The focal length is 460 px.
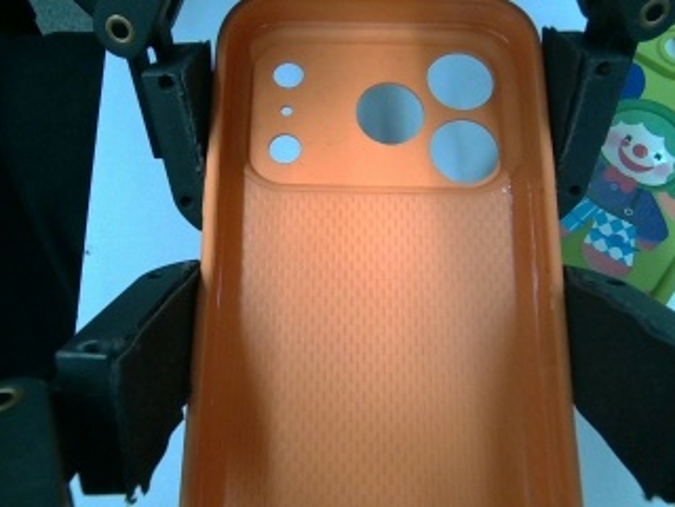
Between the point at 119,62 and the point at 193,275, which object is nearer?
the point at 193,275

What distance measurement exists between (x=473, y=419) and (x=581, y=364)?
21 millimetres

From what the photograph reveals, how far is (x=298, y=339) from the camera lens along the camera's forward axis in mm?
88

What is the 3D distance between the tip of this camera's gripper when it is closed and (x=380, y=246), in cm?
2.1

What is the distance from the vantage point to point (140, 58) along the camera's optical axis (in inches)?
3.12

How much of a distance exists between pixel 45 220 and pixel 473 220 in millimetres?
210

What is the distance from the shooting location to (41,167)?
0.712 ft

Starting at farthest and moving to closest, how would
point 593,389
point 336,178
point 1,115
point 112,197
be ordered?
point 1,115, point 112,197, point 336,178, point 593,389

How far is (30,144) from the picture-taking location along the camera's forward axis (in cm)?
21.8

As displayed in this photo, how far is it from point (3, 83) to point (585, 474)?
0.992ft

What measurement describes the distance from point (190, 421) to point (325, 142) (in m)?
0.06

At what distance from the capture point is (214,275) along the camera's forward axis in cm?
8.4

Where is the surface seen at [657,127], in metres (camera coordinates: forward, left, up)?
(0.179, -0.125, 0.049)

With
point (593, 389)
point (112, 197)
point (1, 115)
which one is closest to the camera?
point (593, 389)

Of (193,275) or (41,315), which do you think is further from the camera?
(41,315)

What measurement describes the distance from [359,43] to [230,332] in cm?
6.8

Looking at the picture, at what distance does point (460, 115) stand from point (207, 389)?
0.08m

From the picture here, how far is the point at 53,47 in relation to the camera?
231 mm

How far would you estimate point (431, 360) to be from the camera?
8.7 centimetres

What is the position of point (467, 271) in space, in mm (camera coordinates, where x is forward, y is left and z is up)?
(92, -26, -4)

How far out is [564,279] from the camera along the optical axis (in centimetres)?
8.6

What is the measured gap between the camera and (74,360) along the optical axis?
0.179ft

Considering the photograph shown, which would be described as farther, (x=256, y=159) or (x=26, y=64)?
(x=26, y=64)

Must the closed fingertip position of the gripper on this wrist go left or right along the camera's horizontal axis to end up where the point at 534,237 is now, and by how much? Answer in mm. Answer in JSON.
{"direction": "right", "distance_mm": 31}

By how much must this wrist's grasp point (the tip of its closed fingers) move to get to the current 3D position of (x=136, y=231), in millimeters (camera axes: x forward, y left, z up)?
(62, 84, 15)

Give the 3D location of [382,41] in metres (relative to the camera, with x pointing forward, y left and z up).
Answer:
(0.102, -0.010, 0.047)

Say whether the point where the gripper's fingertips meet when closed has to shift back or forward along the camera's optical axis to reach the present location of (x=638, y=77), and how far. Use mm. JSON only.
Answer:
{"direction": "forward", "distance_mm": 74}
